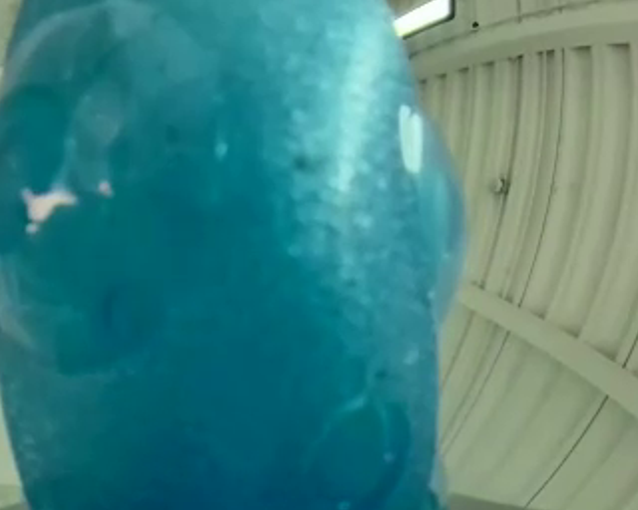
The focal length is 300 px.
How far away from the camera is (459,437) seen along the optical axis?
1.973m

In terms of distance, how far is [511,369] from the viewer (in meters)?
1.796

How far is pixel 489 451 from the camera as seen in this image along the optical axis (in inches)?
68.08

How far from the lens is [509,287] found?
1.945 metres

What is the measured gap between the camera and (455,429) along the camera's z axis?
2.029 meters

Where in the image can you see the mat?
[210,329]

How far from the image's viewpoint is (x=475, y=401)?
6.423ft
